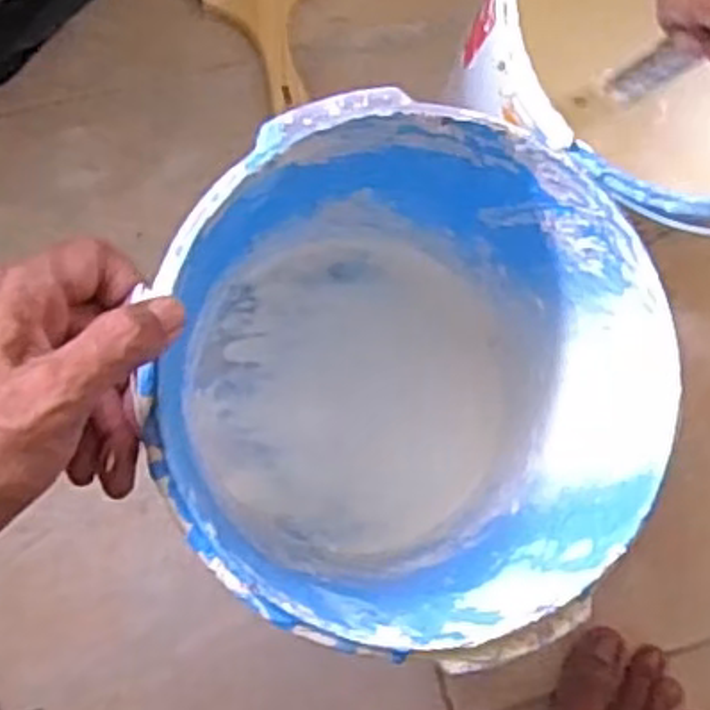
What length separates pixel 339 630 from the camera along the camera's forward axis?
380 millimetres

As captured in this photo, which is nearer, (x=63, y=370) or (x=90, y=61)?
(x=63, y=370)

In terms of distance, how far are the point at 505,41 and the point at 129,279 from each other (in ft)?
0.605

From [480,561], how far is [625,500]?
92mm

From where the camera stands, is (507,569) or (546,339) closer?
(507,569)

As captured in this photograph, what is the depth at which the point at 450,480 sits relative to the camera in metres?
0.596

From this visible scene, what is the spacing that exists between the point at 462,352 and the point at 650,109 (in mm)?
174

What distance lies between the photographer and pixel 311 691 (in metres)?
0.578

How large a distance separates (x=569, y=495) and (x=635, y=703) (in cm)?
18.5

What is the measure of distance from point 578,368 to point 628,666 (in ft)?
0.663

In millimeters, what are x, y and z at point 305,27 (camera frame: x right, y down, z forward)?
(-29, -194, 589)

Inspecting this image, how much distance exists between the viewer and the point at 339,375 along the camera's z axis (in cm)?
57.9

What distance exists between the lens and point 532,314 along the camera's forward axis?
0.527 meters

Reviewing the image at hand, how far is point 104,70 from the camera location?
582mm

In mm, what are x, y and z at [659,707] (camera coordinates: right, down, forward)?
(172, 198, 583)

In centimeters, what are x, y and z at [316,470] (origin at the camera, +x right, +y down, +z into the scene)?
(-2.1, 6.3, 57.4)

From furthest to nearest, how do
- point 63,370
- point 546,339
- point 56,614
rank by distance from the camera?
point 56,614
point 546,339
point 63,370

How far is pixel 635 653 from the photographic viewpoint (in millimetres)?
588

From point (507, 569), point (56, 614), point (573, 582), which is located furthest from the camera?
point (56, 614)

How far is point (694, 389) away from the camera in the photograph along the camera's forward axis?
0.610 metres

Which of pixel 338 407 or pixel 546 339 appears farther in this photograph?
pixel 338 407

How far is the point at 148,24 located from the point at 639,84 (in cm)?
29.1

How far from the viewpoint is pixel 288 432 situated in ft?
1.870
